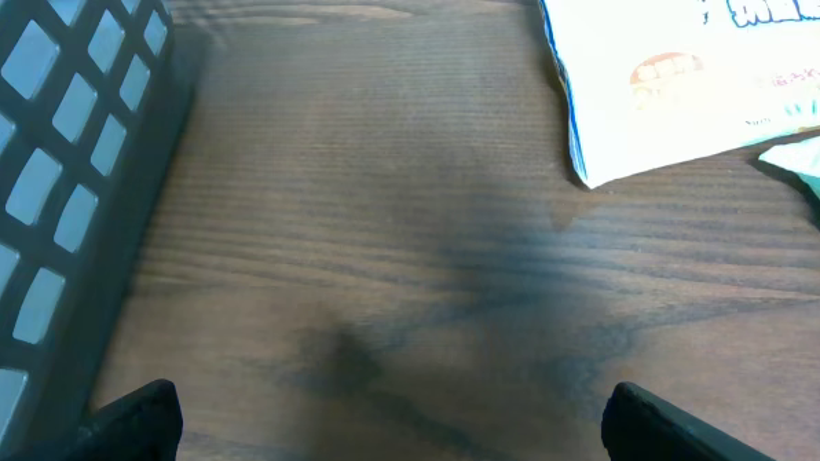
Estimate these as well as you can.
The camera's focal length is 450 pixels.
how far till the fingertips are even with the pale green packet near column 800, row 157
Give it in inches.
4.4 inches from the fingertips.
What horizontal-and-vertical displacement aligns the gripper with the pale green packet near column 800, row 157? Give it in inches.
6.8 inches to the right and 1.0 inches up in the gripper's frame.
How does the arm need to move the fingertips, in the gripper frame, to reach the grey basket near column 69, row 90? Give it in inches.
The move is 4.6 inches to the left, 2.1 inches up and 3.9 inches forward.
